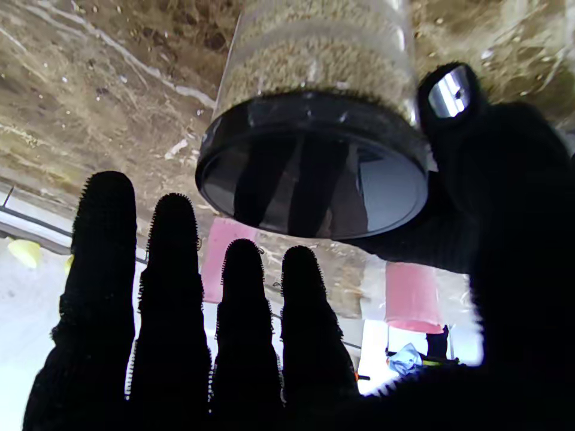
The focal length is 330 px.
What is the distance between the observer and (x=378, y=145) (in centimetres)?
10.0

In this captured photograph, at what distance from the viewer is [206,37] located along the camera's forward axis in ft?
0.560

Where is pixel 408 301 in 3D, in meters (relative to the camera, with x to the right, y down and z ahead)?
(0.133, 0.097, 0.385)

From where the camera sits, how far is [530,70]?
0.579ft

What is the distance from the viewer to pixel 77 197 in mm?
404

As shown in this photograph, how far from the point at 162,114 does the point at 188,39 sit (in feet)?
0.238

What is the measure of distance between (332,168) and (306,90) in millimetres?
26

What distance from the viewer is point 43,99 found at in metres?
0.228

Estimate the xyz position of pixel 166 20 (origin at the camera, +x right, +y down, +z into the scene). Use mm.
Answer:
(-64, -103, 164)

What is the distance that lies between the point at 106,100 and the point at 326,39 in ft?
0.614

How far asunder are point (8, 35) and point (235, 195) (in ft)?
0.612

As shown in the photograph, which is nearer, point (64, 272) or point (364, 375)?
point (64, 272)

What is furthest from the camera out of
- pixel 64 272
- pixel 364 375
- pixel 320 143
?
pixel 364 375

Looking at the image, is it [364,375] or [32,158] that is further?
[364,375]

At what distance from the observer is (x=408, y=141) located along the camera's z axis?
0.346ft

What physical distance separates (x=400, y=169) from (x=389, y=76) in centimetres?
3.0

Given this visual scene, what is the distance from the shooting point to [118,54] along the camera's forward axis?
186 mm

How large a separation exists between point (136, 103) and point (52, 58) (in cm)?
5.6

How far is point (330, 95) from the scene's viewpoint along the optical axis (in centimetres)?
10.2

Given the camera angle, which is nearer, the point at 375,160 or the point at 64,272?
the point at 375,160

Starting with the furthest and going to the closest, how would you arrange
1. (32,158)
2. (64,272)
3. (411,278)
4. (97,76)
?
(64,272) > (411,278) > (32,158) > (97,76)

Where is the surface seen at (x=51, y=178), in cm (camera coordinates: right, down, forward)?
(-28.1, -4.5, 35.8)

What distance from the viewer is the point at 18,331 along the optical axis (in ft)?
1.294
